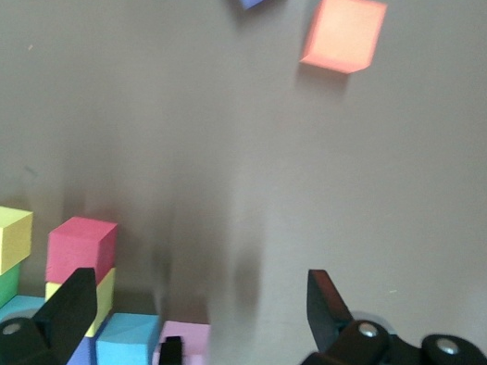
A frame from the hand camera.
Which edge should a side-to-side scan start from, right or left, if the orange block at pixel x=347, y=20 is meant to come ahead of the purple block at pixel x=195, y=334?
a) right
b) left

a

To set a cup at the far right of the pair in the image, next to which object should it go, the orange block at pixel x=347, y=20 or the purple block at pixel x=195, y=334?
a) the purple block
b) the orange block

b

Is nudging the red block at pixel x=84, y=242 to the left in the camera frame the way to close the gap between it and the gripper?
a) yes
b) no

b

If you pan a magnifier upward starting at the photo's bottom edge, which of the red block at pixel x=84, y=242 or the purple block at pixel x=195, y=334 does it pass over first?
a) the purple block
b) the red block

a

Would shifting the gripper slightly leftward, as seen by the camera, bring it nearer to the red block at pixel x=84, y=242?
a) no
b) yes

b

